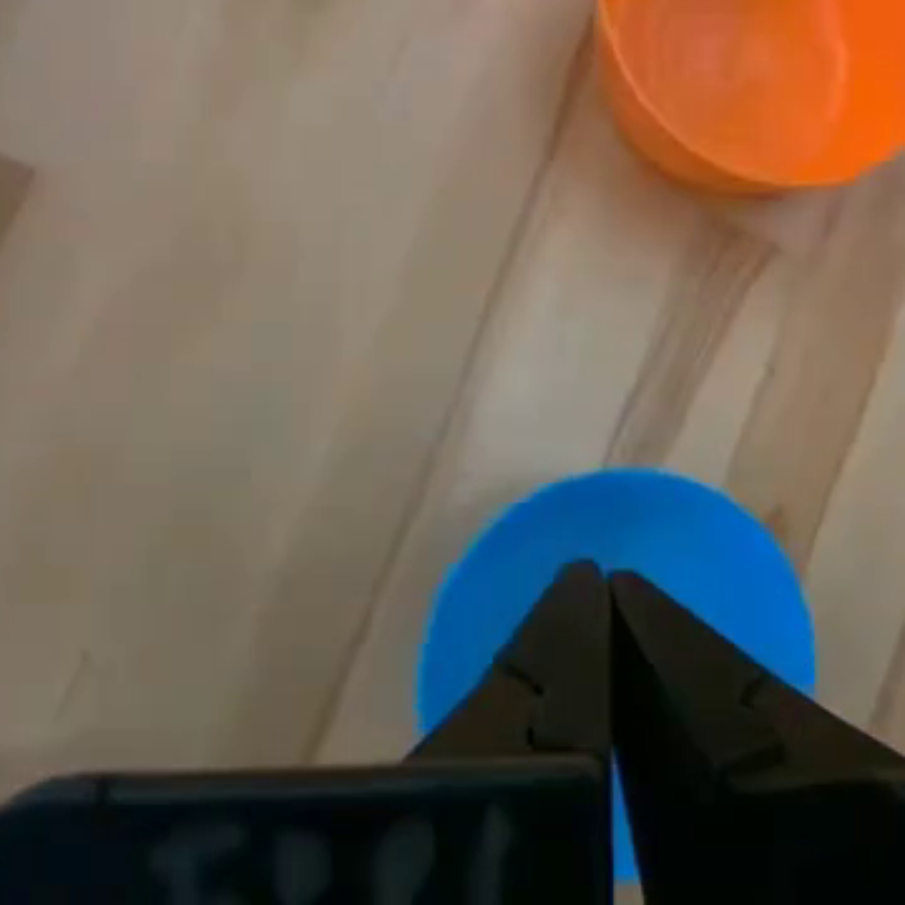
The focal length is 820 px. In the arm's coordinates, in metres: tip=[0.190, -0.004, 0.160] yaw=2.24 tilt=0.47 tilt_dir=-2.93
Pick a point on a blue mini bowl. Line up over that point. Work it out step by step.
Blue mini bowl: at (637, 519)
Where the gripper would land: (482, 557)
Gap right in the picture ~ 0.047 m
Gap up in the picture ~ 0.011 m
Picture right, in the arm's axes = (cos(yaw), sin(yaw)) = (cos(2.24), sin(2.24)) = (-0.620, 0.784)
Picture up, in the arm's axes = (-sin(yaw), cos(yaw)) = (-0.784, -0.620)
Move = gap right * picture right + gap up * picture up = 0.047 * (-0.620, 0.784) + 0.011 * (-0.784, -0.620) = (-0.038, 0.030) m
New position = tip + move = (0.190, -0.004) + (-0.038, 0.030) = (0.152, 0.026) m
Length of the move = sqrt((-0.038)**2 + 0.030**2) = 0.048 m
Lined up to begin with (within 0.02 m)? 0.048 >= 0.02, so no
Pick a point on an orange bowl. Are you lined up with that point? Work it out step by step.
Orange bowl: at (770, 91)
Where the gripper would land: (482, 557)
Gap right in the picture ~ 0.106 m
Gap up in the picture ~ 0.162 m
Picture right, in the arm's axes = (cos(yaw), sin(yaw)) = (cos(2.24), sin(2.24)) = (-0.620, 0.784)
Picture up, in the arm's axes = (-sin(yaw), cos(yaw)) = (-0.784, -0.620)
Move = gap right * picture right + gap up * picture up = 0.106 * (-0.620, 0.784) + 0.162 * (-0.784, -0.620) = (-0.193, -0.017) m
New position = tip + move = (0.190, -0.004) + (-0.193, -0.017) = (-0.003, -0.021) m
Length of the move = sqrt((-0.193)**2 + (-0.017)**2) = 0.194 m
Lined up (within 0.02 m)? 0.194 >= 0.02, so no
